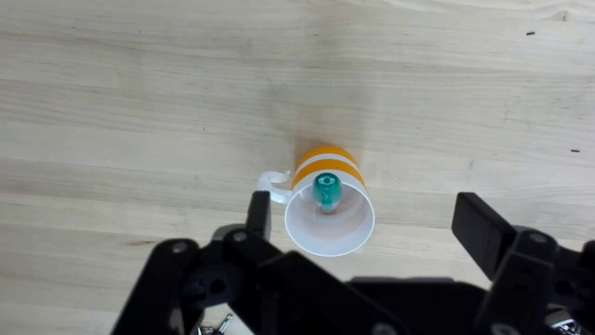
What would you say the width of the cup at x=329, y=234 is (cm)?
7.4 centimeters
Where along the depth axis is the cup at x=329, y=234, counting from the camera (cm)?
31.7 centimeters
